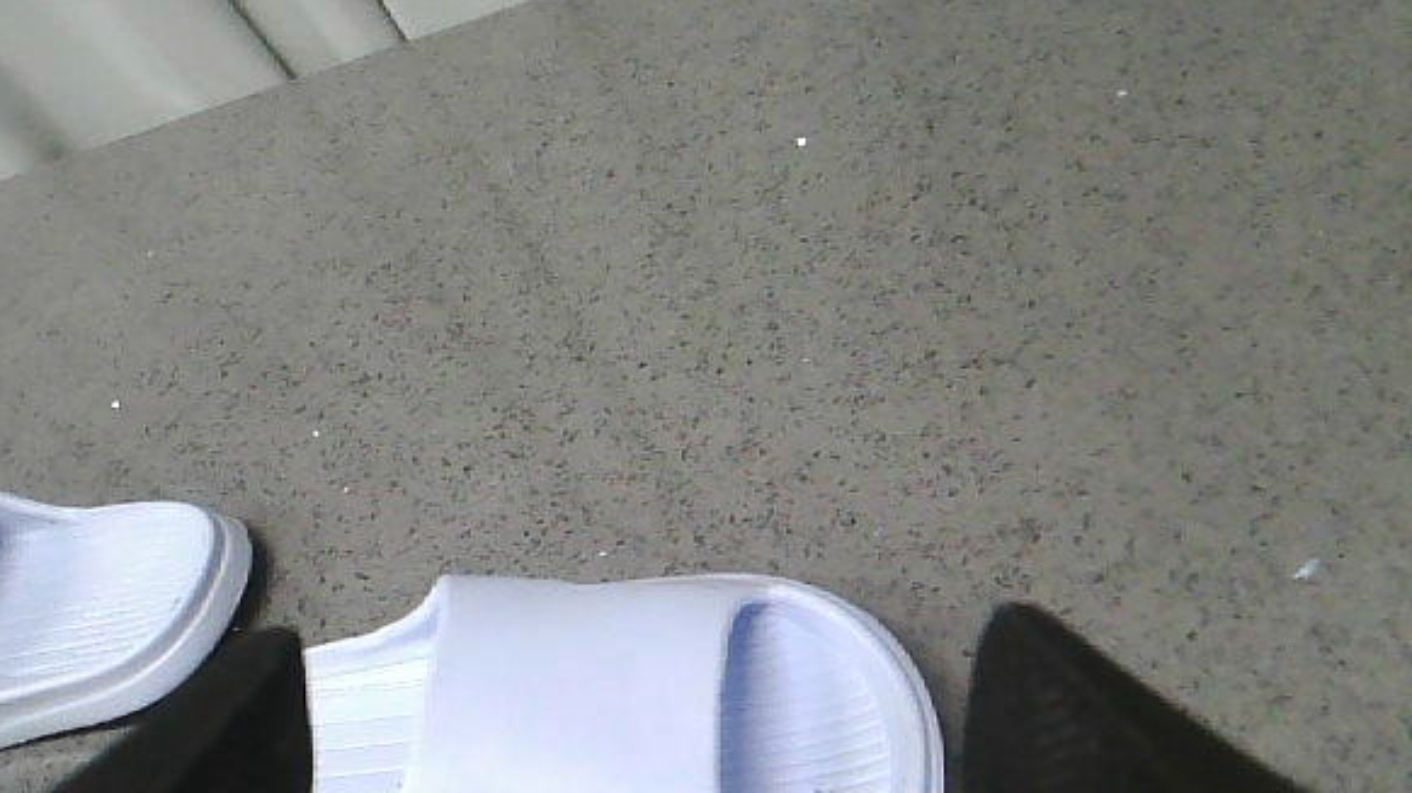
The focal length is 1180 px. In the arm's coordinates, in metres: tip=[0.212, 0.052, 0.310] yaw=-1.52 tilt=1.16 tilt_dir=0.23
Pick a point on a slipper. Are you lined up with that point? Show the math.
Slipper: pixel (661, 774)
Where the gripper would land, going straight down: below the picture
Gap right in the picture ≈ -0.058 m
Gap up in the picture ≈ 0.066 m
Picture right, in the arm's axes = (cos(yaw), sin(yaw)) = (cos(-1.52), sin(-1.52)) = (0.051, -0.999)
Picture up, in the arm's axes = (-sin(yaw), cos(yaw)) = (0.999, 0.051)
Move = gap right × picture right + gap up × picture up = -0.058 × (0.051, -0.999) + 0.066 × (0.999, 0.051) = (0.063, 0.061) m
Target = tip + move = (0.212, 0.052) + (0.063, 0.061) = (0.275, 0.113) m
Distance to move = √(0.063² + 0.061²) = 0.088 m
Lined up (within 0.02 m)? 0.088 ≥ 0.02, so no
